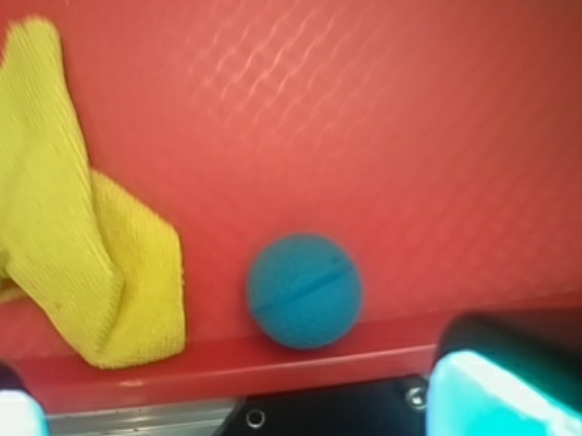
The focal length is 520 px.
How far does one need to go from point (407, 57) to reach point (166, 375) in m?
0.158

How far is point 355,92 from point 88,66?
109 millimetres

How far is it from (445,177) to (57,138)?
6.10 inches

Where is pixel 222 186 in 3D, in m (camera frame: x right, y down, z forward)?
(-0.027, -0.012, 0.207)

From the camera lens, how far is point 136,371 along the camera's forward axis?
0.649ft

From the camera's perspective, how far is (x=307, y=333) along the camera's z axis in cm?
18.0

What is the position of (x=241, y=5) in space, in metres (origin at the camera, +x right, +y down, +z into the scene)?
(-0.019, -0.086, 0.203)

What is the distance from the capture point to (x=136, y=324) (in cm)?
19.5

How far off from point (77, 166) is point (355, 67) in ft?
0.383

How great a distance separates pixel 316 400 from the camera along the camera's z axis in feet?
0.655

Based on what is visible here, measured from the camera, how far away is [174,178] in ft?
0.673

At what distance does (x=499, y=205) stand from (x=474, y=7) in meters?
0.083

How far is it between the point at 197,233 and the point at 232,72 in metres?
0.067

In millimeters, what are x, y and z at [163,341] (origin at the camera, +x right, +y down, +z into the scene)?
(-48, 47, 196)

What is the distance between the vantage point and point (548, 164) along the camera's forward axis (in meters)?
0.218

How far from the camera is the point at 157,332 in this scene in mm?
196

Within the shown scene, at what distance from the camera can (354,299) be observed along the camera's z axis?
0.598 feet

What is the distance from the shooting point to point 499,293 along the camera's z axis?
219 millimetres
